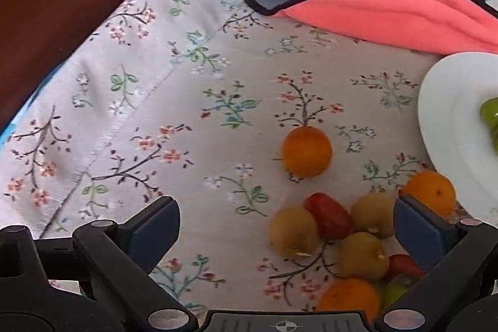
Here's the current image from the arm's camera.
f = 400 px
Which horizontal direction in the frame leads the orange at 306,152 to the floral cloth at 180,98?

left

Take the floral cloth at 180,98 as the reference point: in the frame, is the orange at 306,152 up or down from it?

down

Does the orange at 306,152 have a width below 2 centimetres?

no

